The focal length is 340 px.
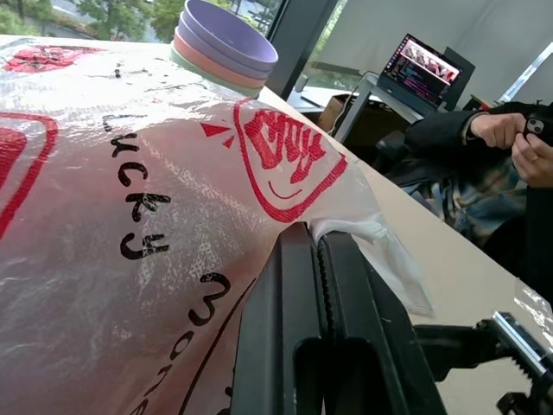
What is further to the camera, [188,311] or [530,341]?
[530,341]

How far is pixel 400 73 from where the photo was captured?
116.3 cm

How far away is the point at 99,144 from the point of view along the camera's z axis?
0.086 meters

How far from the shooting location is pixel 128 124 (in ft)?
0.309

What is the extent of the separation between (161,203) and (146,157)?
0.014 metres

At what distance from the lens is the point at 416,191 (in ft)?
2.989

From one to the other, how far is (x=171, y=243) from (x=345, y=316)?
1.88 inches

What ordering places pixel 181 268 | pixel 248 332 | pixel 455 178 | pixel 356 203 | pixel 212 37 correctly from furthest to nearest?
pixel 455 178, pixel 212 37, pixel 356 203, pixel 181 268, pixel 248 332

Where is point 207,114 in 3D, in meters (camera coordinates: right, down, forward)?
(-0.021, -0.030, 0.109)

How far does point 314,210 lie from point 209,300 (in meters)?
0.044

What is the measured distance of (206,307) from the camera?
0.093m

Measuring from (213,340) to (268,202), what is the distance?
1.67 inches

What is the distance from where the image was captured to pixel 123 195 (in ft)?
0.266

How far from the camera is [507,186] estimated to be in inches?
33.13

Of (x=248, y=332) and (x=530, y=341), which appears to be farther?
(x=530, y=341)

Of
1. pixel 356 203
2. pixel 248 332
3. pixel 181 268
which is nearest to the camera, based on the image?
pixel 248 332

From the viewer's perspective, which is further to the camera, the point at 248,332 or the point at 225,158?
the point at 225,158

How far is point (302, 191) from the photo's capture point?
0.370ft

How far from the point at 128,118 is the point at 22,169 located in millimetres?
31

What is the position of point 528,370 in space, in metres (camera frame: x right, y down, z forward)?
(0.111, 0.070, 0.148)

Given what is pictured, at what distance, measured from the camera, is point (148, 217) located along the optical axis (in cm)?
8.3

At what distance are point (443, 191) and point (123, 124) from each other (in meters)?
0.937

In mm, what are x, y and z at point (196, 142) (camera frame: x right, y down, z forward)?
(-23, -20, 99)
